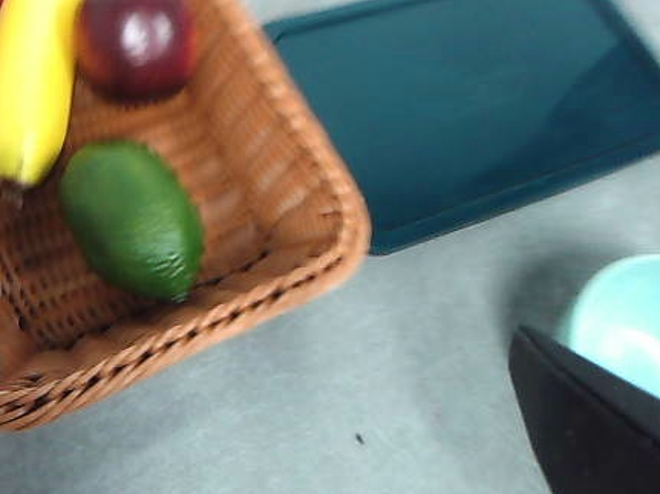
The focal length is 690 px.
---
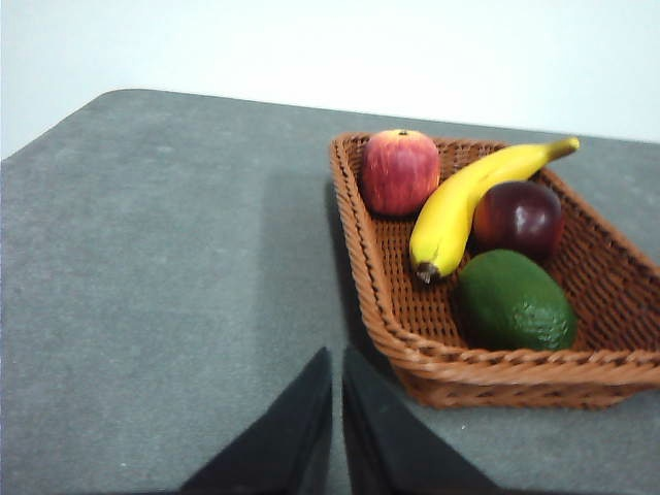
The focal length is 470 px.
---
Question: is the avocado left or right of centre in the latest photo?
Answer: right

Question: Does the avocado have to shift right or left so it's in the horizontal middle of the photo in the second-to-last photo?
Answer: right

